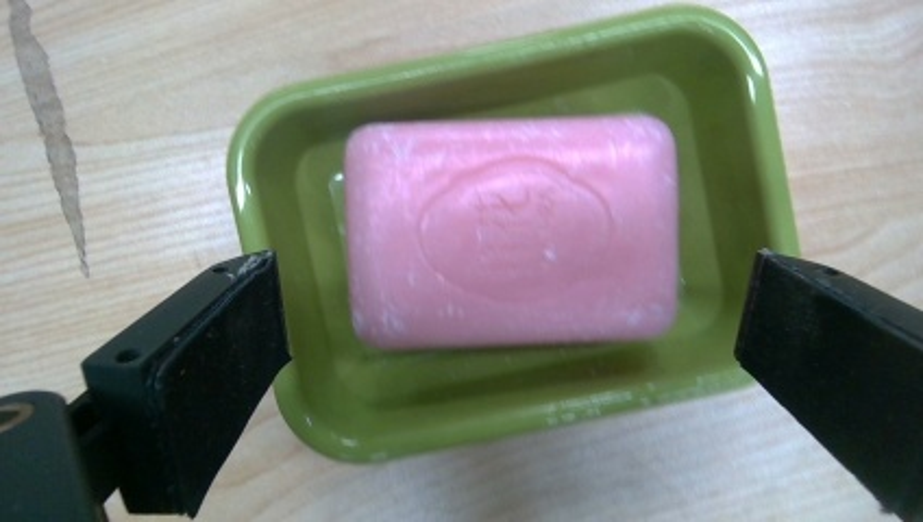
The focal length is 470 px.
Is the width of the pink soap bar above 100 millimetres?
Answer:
no
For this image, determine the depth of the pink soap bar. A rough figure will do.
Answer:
around 102 millimetres
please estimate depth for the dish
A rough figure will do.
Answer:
around 113 millimetres
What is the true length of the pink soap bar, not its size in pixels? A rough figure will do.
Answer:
around 74 millimetres
